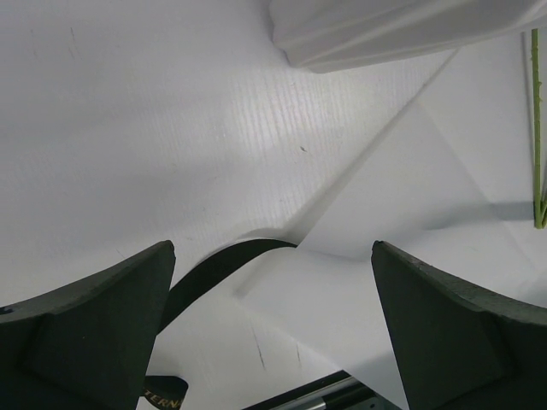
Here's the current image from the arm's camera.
Tell me the distance from the camera to the spot at pixel (79, 31). I need it in millimetres. Tell me briefly.
Roughly 229 mm.
quick check: the spot at pixel (109, 218) or the spot at pixel (422, 356) closer to cam? Tell me briefly.
That's the spot at pixel (422, 356).
Which of these is closer to the viewer: the spot at pixel (143, 114) or the spot at pixel (331, 249)? Tell me briefly.
The spot at pixel (143, 114) is closer.
How far from the camera would you say the spot at pixel (434, 278) is? I need it in millimetres. Tell me briefly.
It's 98 mm away.
Can you tell how far the spot at pixel (38, 72) is from the camera? I need it in millimetres. Tell me briefly.
It's roughly 229 mm from the lens.
